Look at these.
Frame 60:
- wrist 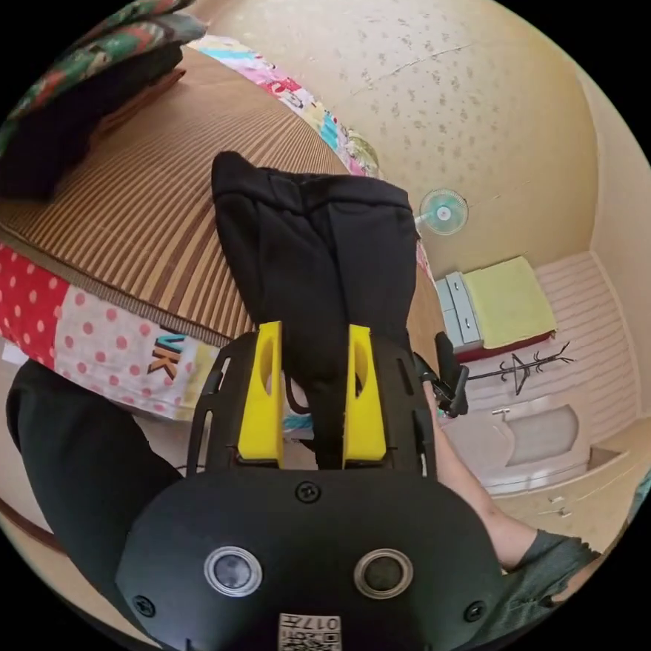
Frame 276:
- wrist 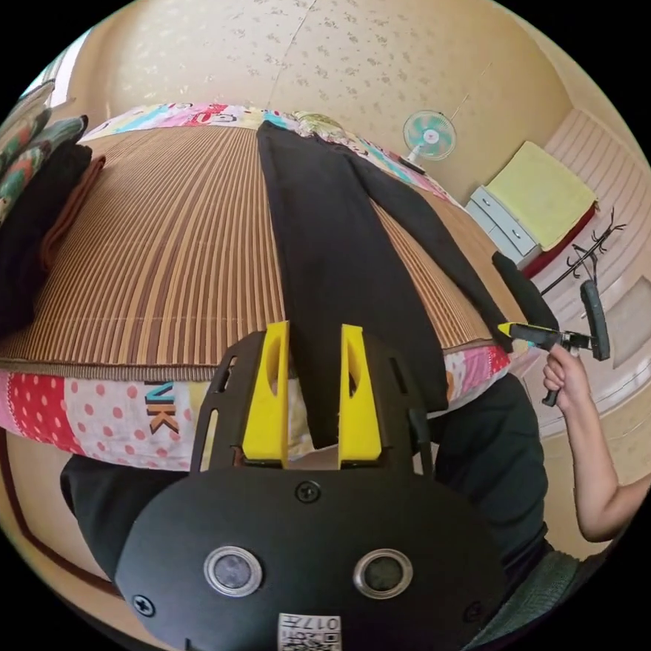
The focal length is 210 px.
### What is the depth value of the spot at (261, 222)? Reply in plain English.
The depth of the spot at (261, 222) is 30.0 cm.

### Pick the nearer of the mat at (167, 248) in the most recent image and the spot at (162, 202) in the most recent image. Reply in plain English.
Of the mat at (167, 248) in the most recent image and the spot at (162, 202) in the most recent image, the lower depth value goes to the mat at (167, 248) in the most recent image.

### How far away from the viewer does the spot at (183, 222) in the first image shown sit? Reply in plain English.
Measured from the camera, the spot at (183, 222) in the first image shown is 19.5 cm away.

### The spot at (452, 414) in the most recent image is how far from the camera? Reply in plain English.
The spot at (452, 414) in the most recent image appears at a camera distance of 45.7 cm.

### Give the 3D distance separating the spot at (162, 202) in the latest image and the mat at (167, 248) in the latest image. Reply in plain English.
Taking depth into account, the spot at (162, 202) in the latest image and the mat at (167, 248) in the latest image are 13.3 cm apart.

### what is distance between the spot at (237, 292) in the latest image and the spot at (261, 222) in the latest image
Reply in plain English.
Going straight from the spot at (237, 292) in the latest image to the spot at (261, 222) in the latest image covers 15.2 cm.

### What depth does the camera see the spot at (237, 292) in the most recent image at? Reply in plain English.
In camera coordinates, the spot at (237, 292) in the most recent image has a depth of 21.9 cm.

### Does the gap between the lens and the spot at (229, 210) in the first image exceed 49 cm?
nope

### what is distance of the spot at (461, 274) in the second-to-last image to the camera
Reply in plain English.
Looking through the camera, the spot at (461, 274) in the second-to-last image is about 239.7 cm away.

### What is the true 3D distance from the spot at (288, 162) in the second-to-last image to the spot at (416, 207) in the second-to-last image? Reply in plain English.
The real-world distance between the spot at (288, 162) in the second-to-last image and the spot at (416, 207) in the second-to-last image is approximately 186.3 cm.

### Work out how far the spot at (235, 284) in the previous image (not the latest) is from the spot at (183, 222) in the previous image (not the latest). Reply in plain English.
A straight line from the spot at (235, 284) in the previous image (not the latest) to the spot at (183, 222) in the previous image (not the latest) would be 10.3 cm long.

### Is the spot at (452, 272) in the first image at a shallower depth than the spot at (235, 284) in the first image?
nope

